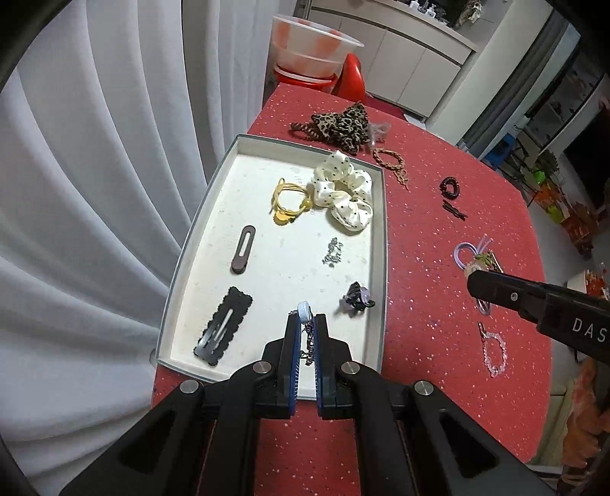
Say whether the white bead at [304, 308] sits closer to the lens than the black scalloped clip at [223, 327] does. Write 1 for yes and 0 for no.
1

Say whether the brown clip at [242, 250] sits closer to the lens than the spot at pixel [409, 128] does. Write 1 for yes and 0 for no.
1

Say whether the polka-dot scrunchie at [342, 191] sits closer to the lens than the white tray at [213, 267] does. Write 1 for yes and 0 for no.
0

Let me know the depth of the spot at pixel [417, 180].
It's about 35.8 cm away.

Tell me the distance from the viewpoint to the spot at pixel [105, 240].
Approximately 24.1 cm.

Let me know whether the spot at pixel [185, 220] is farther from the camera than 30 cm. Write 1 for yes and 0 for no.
1

